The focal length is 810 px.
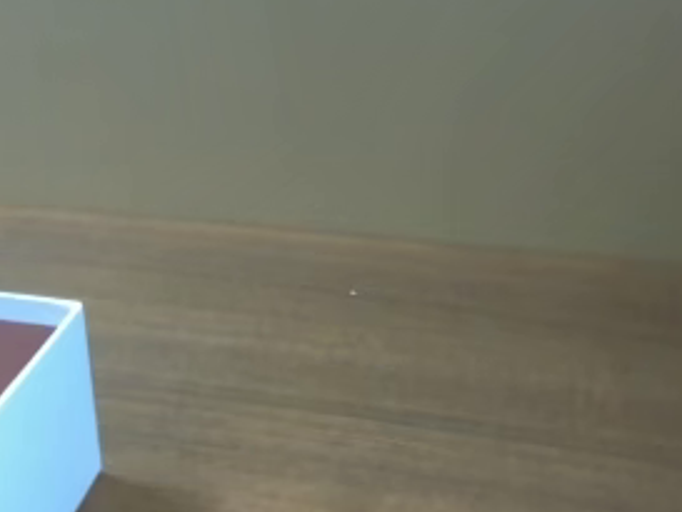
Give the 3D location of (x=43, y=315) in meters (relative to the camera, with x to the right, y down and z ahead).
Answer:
(-0.126, 0.025, 0.336)

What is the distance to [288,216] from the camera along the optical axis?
0.643 metres

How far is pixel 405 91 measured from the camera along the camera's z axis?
591mm

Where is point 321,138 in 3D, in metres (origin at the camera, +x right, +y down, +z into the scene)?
(-0.016, -0.089, 0.614)

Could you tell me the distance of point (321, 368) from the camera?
468 millimetres

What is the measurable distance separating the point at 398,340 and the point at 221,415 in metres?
0.128

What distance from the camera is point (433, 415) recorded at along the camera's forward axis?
1.422ft

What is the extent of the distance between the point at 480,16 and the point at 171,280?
0.923ft

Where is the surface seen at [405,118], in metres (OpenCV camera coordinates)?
(0.047, -0.101, 0.600)

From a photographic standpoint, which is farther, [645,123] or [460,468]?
[645,123]

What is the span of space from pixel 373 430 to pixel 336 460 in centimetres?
3.2

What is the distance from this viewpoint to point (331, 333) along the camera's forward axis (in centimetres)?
50.3

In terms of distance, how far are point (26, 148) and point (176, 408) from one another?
0.324 meters

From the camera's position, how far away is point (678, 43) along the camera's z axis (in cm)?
55.5

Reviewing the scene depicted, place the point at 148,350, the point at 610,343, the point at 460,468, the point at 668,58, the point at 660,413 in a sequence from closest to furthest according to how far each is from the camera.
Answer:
the point at 460,468
the point at 660,413
the point at 148,350
the point at 610,343
the point at 668,58

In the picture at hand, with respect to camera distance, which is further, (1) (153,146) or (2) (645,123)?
(1) (153,146)

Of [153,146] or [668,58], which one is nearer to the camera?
[668,58]

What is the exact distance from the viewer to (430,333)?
20.02 inches

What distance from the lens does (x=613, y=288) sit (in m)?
0.577

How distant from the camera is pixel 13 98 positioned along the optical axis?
63.2cm

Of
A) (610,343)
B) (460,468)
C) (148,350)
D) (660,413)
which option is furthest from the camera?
(610,343)

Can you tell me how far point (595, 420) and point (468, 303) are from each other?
0.443 feet

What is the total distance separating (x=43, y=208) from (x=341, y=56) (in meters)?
0.278
